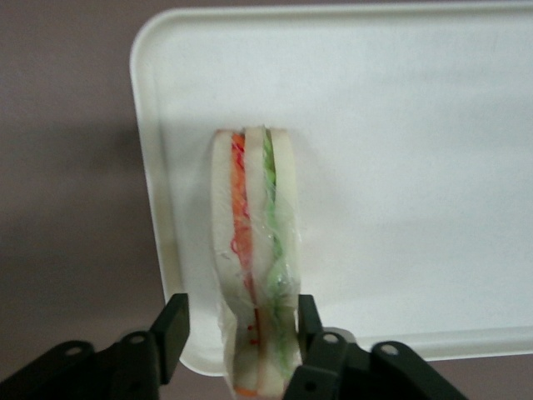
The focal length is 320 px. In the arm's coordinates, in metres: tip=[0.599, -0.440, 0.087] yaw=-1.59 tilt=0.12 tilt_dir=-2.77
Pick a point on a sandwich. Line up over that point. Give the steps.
Sandwich: pixel (254, 208)
Where the gripper would land: (244, 307)
Gap right in the image ≈ 0.006 m
Gap up in the image ≈ 0.051 m
Image right, in the arm's axes = (cos(yaw), sin(yaw)) = (cos(-1.59), sin(-1.59)) = (-0.019, -1.000)
Image up, in the arm's axes = (-sin(yaw), cos(yaw)) = (1.000, -0.019)
Move = gap right × image right + gap up × image up = 0.006 × (-0.019, -1.000) + 0.051 × (1.000, -0.019) = (0.051, -0.007) m
Target = tip + move = (0.599, -0.440) + (0.051, -0.007) = (0.650, -0.447) m
Distance to move = √(0.051² + (-0.007)²) = 0.051 m
Lined up to begin with (within 0.02 m)? 0.051 ≥ 0.02, so no
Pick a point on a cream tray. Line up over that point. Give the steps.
Cream tray: pixel (400, 167)
Where the gripper would land: (244, 307)
Gap right in the image ≈ 0.111 m
Gap up in the image ≈ 0.057 m
Image right, in the arm's axes = (cos(yaw), sin(yaw)) = (cos(-1.59), sin(-1.59)) = (-0.019, -1.000)
Image up, in the arm's axes = (-sin(yaw), cos(yaw)) = (1.000, -0.019)
Move = gap right × image right + gap up × image up = 0.111 × (-0.019, -1.000) + 0.057 × (1.000, -0.019) = (0.055, -0.112) m
Target = tip + move = (0.599, -0.440) + (0.055, -0.112) = (0.654, -0.552) m
Distance to move = √(0.055² + (-0.112)²) = 0.125 m
Lined up to begin with (within 0.02 m)? 0.125 ≥ 0.02, so no
